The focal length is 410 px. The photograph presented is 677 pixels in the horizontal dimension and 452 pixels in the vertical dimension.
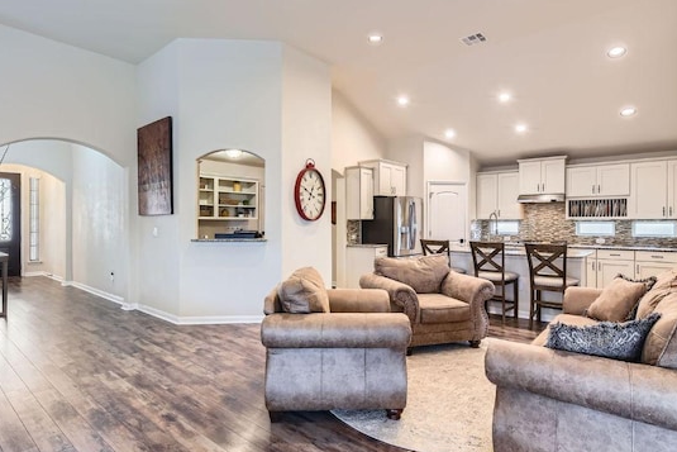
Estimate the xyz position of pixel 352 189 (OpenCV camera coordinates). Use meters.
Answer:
(0.23, -0.62, 6.88)

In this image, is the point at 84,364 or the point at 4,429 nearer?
the point at 4,429

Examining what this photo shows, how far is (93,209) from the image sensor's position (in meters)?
7.16

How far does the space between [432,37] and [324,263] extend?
308cm

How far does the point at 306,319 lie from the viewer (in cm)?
249

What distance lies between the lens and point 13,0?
4059 mm

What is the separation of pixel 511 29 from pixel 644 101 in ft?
8.09

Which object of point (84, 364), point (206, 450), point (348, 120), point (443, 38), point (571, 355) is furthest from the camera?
point (348, 120)

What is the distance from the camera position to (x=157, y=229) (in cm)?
532

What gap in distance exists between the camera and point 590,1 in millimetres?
4058

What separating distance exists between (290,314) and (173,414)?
1.00m

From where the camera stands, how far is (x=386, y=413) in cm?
259

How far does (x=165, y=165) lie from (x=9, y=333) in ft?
8.19

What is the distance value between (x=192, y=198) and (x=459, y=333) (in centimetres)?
343

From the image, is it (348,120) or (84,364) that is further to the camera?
(348,120)

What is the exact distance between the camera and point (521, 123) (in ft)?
21.7

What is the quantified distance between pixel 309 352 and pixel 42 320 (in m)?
4.39

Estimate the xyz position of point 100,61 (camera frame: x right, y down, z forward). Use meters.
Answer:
(-3.14, -2.17, 5.38)

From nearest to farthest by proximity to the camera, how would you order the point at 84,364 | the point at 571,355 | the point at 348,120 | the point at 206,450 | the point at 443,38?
the point at 571,355 → the point at 206,450 → the point at 84,364 → the point at 443,38 → the point at 348,120

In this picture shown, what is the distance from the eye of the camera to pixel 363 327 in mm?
2444

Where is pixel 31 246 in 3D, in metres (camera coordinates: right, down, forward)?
(-7.21, 0.47, 9.55)

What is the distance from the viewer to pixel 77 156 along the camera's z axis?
7656 millimetres
